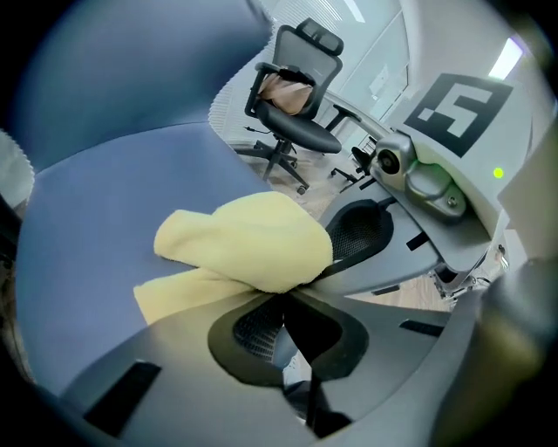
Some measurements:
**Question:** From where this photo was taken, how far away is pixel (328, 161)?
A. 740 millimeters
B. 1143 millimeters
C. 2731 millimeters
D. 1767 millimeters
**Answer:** D

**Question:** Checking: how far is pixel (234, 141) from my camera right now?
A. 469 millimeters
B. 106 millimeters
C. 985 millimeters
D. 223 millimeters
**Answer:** C

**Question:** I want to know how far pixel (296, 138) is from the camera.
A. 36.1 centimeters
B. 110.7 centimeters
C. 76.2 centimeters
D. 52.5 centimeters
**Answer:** D

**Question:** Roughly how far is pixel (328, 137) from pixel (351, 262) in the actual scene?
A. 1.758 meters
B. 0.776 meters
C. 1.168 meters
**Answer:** B

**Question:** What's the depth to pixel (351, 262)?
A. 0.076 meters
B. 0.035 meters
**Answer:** A

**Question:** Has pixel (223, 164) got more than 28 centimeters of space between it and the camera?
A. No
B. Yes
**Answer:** A

